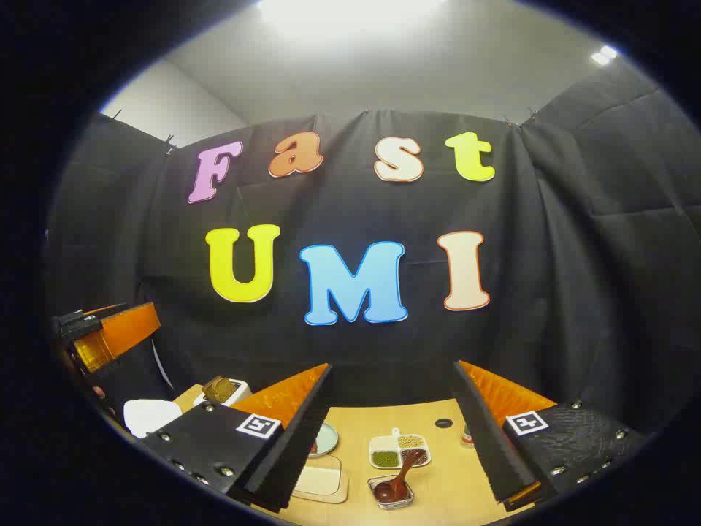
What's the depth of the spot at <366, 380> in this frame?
708 millimetres.
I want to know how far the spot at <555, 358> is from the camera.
499 millimetres.
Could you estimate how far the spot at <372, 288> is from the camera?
735 millimetres.
